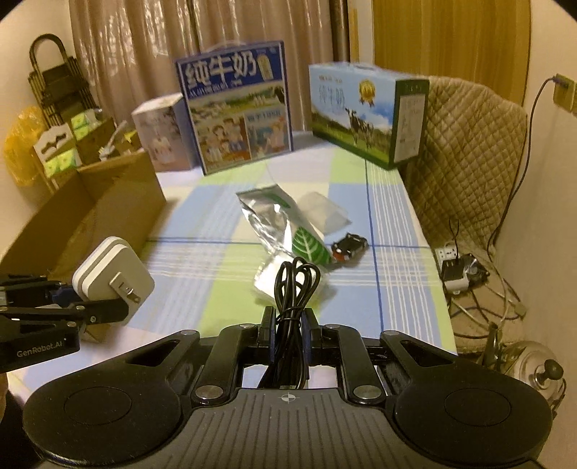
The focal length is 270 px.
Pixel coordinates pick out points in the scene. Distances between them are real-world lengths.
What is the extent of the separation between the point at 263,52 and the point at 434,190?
587 millimetres

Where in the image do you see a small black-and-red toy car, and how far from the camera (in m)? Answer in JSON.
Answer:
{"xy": [348, 247], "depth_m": 0.368}

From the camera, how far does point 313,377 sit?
249 millimetres

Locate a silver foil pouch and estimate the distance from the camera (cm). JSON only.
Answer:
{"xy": [273, 220], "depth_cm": 39.7}

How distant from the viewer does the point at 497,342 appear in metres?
0.405

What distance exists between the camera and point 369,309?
316 millimetres

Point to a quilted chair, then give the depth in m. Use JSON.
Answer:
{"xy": [472, 154], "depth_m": 0.611}

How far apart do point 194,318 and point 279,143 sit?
453mm

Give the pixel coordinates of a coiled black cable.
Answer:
(296,284)

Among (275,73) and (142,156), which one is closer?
(142,156)

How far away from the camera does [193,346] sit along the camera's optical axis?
81mm

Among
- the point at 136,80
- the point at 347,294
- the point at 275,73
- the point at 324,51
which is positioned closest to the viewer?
the point at 347,294

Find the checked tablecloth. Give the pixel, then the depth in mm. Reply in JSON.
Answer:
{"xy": [396, 274], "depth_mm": 350}

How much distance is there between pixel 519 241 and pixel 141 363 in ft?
3.149

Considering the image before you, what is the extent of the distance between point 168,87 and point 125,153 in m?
0.639

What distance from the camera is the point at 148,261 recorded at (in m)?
0.415

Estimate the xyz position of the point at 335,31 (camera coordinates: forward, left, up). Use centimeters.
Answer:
(105.0, -24.6, 113.2)

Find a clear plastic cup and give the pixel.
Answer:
(324, 214)

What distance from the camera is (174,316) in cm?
33.1

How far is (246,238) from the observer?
1.413ft

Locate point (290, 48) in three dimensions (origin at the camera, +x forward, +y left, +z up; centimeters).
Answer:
(117.0, -1.1, 108.9)

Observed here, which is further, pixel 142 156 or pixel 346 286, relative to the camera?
pixel 142 156

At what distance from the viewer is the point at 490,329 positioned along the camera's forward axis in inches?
16.57
